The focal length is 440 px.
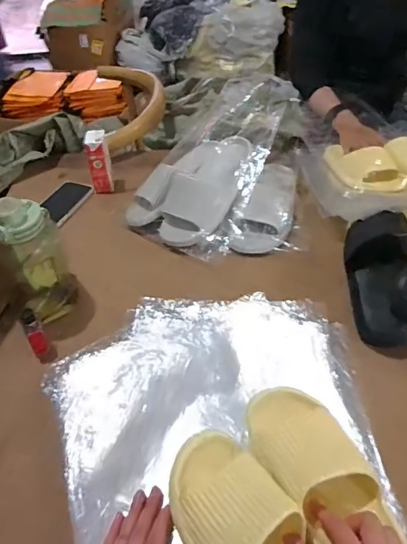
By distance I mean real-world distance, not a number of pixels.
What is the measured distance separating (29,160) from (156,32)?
1.931 metres

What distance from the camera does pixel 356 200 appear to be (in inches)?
33.30

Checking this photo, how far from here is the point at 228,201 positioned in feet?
2.806

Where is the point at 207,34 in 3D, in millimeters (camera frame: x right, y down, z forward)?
(25, -1420, 2498)

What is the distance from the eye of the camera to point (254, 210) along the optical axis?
82.5 cm

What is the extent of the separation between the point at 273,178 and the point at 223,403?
539mm

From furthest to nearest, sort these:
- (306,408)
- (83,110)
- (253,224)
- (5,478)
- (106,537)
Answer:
(83,110) > (253,224) > (5,478) > (306,408) > (106,537)

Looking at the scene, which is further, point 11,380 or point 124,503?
point 11,380

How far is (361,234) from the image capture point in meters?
0.781

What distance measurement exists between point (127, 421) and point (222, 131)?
55.9 centimetres

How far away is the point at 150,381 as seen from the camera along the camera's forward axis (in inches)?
24.16

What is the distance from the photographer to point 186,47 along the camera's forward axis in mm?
2591

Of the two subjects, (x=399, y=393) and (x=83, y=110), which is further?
(x=83, y=110)

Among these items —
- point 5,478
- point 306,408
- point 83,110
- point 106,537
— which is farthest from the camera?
point 83,110

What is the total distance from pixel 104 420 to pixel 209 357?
0.517 feet

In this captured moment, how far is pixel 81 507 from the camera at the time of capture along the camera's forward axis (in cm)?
52.8

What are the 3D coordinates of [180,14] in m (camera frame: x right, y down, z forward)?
(-0.138, -1.527, 2.466)

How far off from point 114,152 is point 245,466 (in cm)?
85.3

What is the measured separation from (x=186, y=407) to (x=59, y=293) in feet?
0.955

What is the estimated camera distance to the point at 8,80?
7.491 ft

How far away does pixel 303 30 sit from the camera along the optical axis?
123.5 centimetres

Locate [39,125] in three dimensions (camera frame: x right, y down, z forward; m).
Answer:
(-0.414, -0.371, 1.067)

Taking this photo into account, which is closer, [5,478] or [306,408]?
[306,408]
